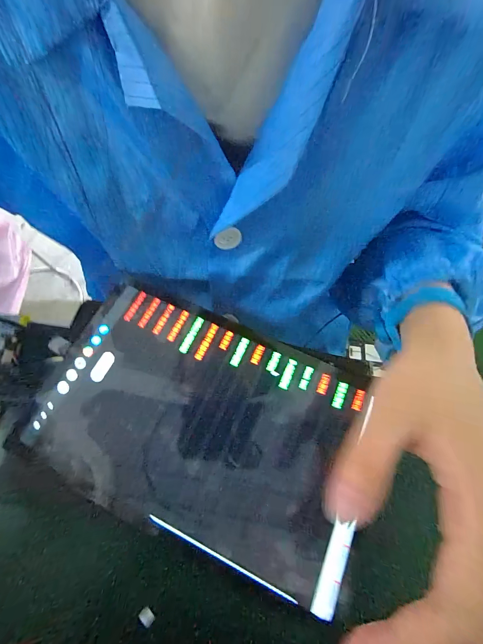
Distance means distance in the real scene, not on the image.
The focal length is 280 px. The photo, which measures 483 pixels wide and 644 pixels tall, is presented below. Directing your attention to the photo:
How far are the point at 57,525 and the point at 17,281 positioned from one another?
2.708 ft

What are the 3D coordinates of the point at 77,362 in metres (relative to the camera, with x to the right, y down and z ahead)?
(-0.125, 0.031, 0.214)

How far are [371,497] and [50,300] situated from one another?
1229 millimetres

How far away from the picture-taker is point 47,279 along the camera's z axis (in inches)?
41.97

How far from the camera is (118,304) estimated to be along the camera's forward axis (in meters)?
0.234

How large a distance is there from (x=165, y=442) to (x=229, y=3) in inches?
9.07

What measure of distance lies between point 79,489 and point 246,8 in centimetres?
27.0

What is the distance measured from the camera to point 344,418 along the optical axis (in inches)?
7.98

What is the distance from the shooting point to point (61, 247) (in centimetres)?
106.5

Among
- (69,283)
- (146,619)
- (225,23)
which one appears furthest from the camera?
(69,283)

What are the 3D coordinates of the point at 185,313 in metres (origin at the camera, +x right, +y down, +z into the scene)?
(-0.046, -0.007, 0.231)

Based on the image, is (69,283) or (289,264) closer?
(289,264)

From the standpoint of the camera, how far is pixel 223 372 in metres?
0.214

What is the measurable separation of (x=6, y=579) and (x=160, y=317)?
19.6 centimetres

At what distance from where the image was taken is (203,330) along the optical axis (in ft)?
0.743

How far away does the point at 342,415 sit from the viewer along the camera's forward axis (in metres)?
0.203

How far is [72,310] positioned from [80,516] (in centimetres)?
107.3

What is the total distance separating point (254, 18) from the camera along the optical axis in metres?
0.110

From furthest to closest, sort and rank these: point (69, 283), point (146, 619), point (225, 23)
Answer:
point (69, 283) → point (146, 619) → point (225, 23)

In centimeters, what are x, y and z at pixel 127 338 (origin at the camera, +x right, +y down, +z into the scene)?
(-9.0, 1.3, 22.1)

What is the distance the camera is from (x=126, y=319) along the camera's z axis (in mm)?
228

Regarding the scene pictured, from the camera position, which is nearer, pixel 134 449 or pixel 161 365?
pixel 134 449

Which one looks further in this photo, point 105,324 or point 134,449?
point 105,324
